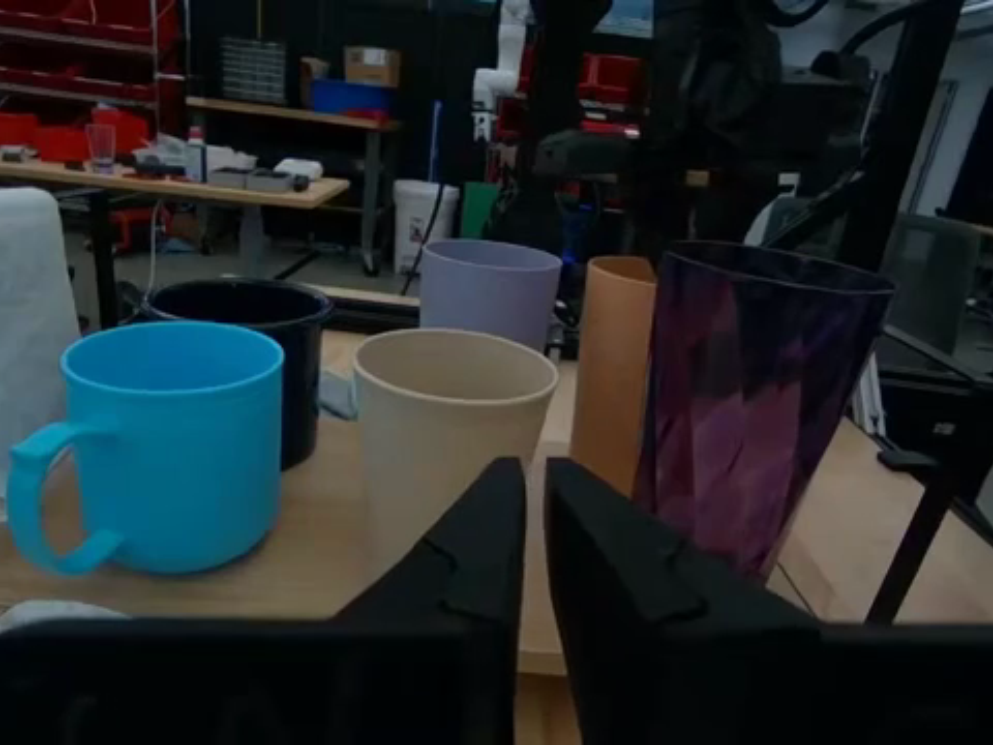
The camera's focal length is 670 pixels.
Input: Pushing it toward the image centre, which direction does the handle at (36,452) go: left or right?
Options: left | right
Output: right
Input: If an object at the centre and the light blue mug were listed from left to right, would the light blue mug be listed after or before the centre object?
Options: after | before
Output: before
